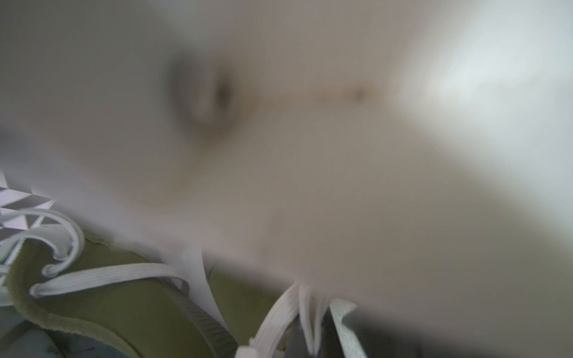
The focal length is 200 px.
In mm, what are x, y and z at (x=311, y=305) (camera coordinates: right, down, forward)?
(7, 48, 85)

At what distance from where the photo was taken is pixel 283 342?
0.252ft

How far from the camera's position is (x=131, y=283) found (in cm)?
13.4

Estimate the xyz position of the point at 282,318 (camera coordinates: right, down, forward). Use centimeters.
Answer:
(-0.5, 4.9, 7.8)

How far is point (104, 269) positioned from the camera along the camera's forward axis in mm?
131

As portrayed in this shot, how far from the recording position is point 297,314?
78 millimetres

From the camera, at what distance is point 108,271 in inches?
5.14

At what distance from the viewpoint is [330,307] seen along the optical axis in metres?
0.080

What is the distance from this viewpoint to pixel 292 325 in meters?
0.074

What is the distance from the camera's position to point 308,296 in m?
0.087

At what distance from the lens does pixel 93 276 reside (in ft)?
0.411
